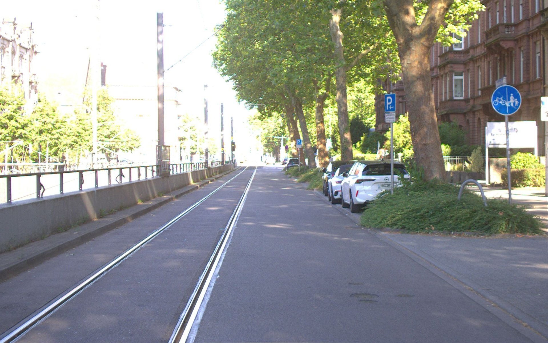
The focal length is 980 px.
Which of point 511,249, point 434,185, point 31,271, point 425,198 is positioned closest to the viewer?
point 31,271

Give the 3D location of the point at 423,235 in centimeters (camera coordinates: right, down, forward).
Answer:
(291, 127, 1874)

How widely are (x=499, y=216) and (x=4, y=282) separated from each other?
9.80m

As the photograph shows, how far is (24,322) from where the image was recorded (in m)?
8.93

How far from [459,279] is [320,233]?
23.1 ft

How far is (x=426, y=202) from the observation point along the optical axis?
20517mm

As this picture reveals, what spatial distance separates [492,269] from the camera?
13037 millimetres

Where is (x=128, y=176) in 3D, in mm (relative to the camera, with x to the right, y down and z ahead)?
(-3955, 237, 26982)

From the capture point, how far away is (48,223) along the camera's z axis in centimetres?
1651

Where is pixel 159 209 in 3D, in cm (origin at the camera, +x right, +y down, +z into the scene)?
(-318, 117, 2758)

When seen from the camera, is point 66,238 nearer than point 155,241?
Yes

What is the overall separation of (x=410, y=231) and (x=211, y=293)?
9.37 m

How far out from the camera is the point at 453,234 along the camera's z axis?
60.0 ft

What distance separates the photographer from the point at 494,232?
17903mm

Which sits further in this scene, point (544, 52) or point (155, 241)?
point (544, 52)

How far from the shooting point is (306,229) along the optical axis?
20.4 meters

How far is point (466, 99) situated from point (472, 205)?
58.0 meters

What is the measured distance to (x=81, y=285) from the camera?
1152 cm

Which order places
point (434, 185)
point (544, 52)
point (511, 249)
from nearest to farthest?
point (511, 249) < point (434, 185) < point (544, 52)

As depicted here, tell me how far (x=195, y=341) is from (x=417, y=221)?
12.0m

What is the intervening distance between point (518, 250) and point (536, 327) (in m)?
6.38

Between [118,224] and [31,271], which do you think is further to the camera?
[118,224]

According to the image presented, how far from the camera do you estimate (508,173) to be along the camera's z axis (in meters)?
42.8
